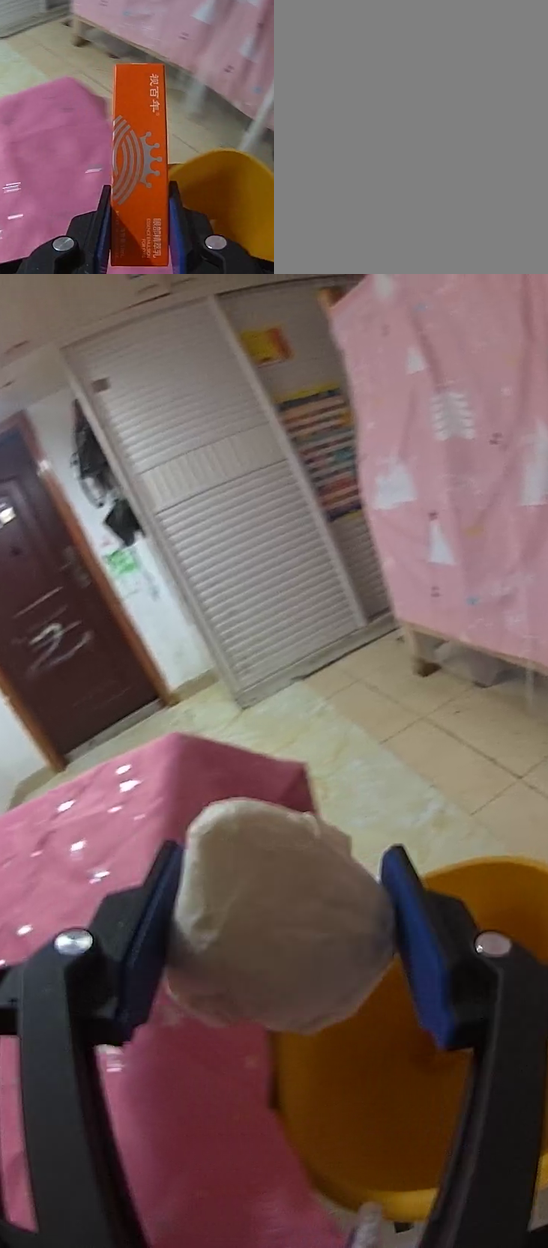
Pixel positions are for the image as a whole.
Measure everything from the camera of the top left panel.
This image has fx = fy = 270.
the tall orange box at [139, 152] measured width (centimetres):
2
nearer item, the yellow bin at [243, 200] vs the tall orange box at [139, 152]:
tall orange box
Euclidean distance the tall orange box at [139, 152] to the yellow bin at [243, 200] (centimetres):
45
